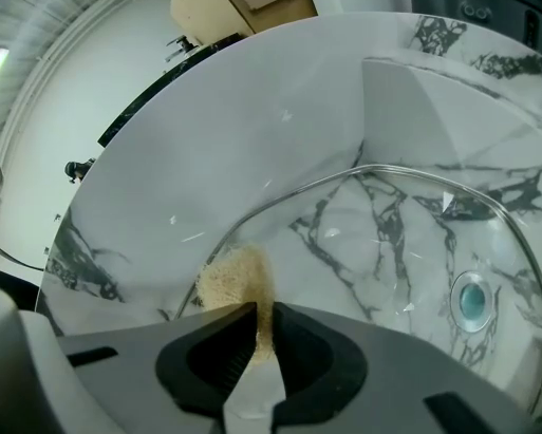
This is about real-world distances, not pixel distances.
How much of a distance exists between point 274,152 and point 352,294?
13.7 centimetres

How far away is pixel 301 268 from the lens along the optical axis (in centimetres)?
15.5

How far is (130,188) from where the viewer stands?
0.238 ft

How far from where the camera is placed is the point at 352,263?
0.464 feet

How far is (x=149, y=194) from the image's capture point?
0.081m

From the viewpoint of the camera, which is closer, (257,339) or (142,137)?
(142,137)

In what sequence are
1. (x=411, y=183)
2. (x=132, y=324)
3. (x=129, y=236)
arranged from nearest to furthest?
(x=129, y=236) < (x=132, y=324) < (x=411, y=183)

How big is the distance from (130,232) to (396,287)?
217 mm

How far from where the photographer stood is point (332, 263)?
0.148 metres

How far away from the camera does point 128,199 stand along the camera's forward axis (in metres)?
0.075

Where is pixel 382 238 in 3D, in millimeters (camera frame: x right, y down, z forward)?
(113, 20, 142)

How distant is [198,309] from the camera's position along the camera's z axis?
0.542 ft

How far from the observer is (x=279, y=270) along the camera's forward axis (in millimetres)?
162

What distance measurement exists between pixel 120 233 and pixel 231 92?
0.368 feet

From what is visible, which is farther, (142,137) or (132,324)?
(132,324)

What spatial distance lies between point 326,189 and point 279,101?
12.0cm

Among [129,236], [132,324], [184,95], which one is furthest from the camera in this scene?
[132,324]

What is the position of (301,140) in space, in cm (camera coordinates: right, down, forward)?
(2.5, -6.1, 12.0)

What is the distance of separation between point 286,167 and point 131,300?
0.200 meters

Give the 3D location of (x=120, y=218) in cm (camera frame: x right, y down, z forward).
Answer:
(-9.3, 0.0, 7.7)

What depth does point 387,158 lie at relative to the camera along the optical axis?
15.0 cm

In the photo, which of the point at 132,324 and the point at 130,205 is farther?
the point at 132,324

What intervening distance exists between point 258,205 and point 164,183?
76 mm
